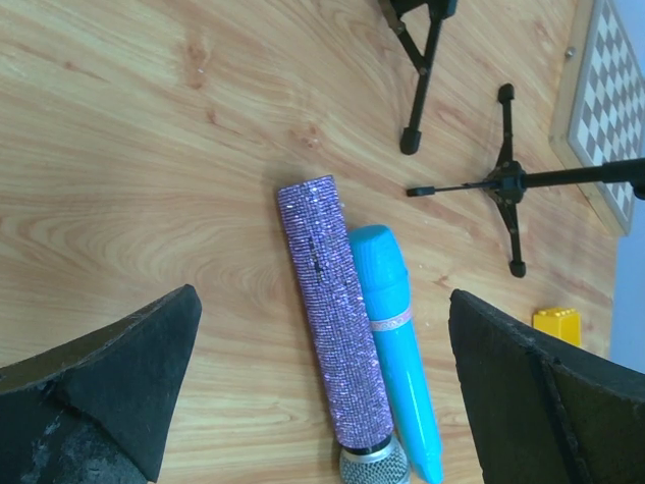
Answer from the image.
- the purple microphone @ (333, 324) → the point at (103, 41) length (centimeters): 20
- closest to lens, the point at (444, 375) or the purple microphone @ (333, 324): purple microphone @ (333, 324)
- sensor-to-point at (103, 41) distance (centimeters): 23
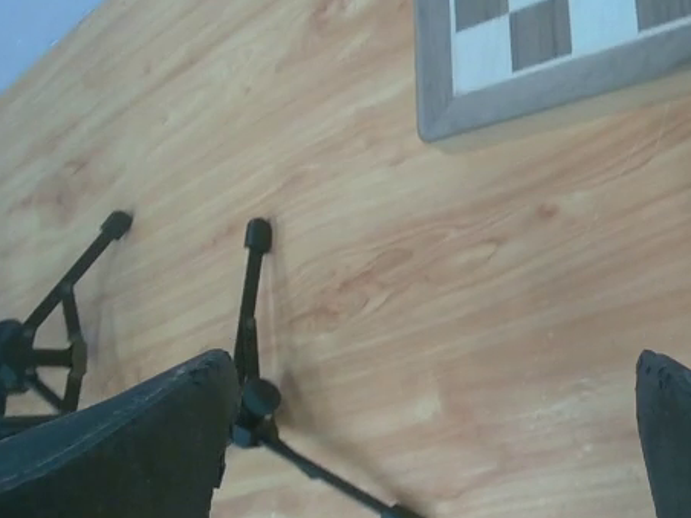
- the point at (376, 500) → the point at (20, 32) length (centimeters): 54
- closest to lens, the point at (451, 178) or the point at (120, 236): point at (451, 178)
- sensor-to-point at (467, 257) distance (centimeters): 33
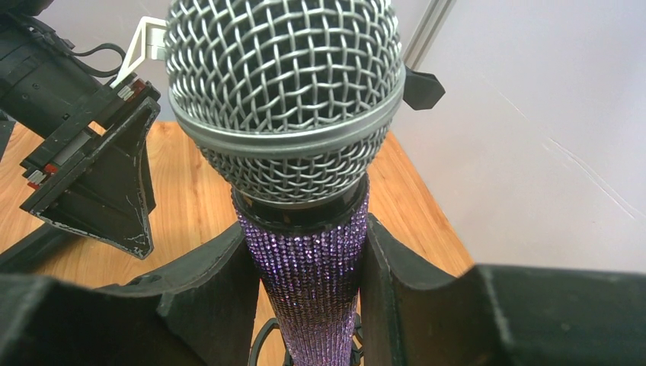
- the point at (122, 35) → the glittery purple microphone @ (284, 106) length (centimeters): 57
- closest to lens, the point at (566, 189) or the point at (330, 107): point at (330, 107)
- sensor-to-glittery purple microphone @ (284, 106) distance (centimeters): 6
